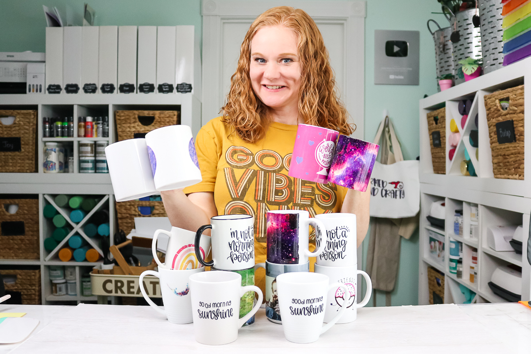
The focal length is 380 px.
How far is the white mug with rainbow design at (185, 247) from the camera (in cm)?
64.8
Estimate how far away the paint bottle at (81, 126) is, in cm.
201.6
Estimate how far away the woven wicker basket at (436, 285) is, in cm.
201.6
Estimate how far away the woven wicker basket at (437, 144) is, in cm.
197.2
